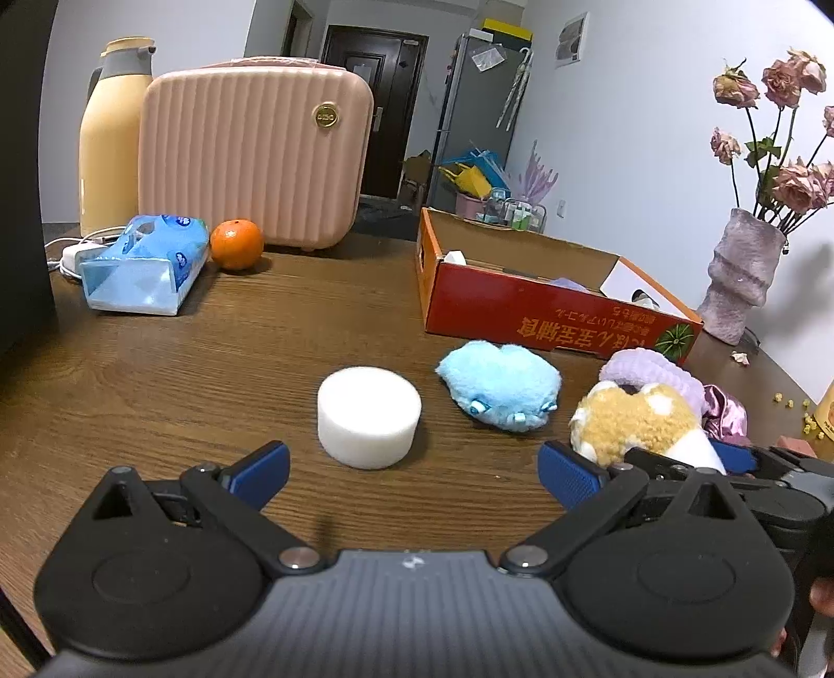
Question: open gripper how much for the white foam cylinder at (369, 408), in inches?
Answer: 2.2 inches

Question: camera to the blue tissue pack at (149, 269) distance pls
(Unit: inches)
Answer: 10.6 inches

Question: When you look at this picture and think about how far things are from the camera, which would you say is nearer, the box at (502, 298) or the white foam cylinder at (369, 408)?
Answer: the white foam cylinder

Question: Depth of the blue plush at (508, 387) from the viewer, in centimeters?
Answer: 24.9 centimeters

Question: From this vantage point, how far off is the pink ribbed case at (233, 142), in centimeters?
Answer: 37.6 centimeters

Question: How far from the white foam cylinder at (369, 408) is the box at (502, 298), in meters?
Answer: 0.179 meters

